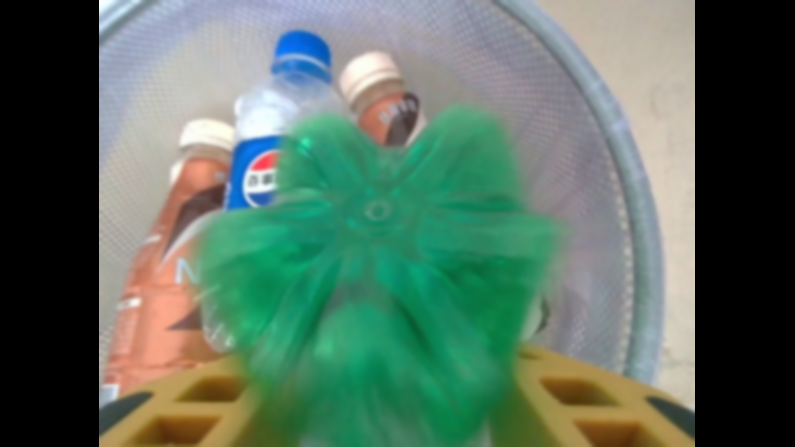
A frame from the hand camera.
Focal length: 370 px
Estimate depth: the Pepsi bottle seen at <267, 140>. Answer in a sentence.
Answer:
The distance between the lens and the Pepsi bottle seen at <267, 140> is 15.5 cm.
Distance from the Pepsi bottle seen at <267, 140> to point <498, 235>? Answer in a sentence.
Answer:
Point <498, 235> and the Pepsi bottle seen at <267, 140> are 11.3 cm apart.
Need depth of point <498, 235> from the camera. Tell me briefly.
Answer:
The picture puts point <498, 235> at a depth of 8.0 cm.
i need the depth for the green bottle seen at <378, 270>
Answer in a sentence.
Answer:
Seen from the camera, the green bottle seen at <378, 270> lies at a depth of 7.5 cm.
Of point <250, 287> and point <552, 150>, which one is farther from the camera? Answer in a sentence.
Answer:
Of point <552, 150> and point <250, 287>, the more remote from the camera is point <552, 150>.
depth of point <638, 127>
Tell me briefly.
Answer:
Point <638, 127> sits 38.7 cm from the camera.
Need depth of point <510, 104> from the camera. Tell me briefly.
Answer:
Point <510, 104> lies at roughly 17.1 cm from the camera.
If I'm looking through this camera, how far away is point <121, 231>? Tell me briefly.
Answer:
The depth of point <121, 231> is 20.0 cm.
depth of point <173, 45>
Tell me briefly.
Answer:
The camera's distance to point <173, 45> comes out to 17.8 cm.
